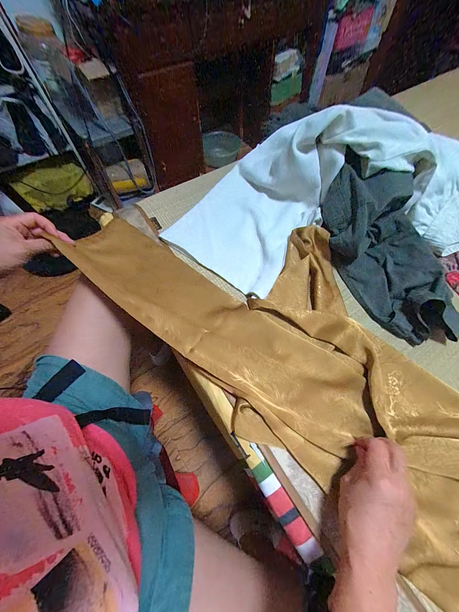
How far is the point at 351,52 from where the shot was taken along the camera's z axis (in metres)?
1.409

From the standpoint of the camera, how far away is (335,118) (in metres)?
0.423

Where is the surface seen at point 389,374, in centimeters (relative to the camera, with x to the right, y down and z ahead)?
(26.7, 11.5, 36.7)

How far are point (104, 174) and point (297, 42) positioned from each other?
3.990 feet

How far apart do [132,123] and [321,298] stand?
942mm

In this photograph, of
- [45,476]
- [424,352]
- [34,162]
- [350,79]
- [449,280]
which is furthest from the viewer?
[350,79]

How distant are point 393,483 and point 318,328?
0.714 feet

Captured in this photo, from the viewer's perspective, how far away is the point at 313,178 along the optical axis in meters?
0.493

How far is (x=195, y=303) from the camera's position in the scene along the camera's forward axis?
1.406 ft

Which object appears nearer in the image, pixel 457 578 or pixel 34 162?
pixel 457 578

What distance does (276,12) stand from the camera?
1125 millimetres

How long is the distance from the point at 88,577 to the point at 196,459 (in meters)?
0.619

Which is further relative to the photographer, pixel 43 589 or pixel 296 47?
pixel 296 47

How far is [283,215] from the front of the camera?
1.673 feet

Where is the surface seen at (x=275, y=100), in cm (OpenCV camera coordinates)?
(28.0, -123.5, 139.9)

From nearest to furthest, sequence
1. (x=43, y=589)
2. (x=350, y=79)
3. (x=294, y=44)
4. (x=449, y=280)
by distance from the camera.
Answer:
(x=43, y=589) → (x=449, y=280) → (x=294, y=44) → (x=350, y=79)

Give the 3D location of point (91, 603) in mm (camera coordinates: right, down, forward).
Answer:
(-106, 229, 171)

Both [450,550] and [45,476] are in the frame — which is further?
[450,550]

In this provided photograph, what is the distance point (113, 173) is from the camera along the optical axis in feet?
3.528

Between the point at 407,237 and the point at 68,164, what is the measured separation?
1.345 meters

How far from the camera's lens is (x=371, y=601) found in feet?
0.658

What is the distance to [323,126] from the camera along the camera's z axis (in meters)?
0.434

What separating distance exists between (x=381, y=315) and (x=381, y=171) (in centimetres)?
26.4
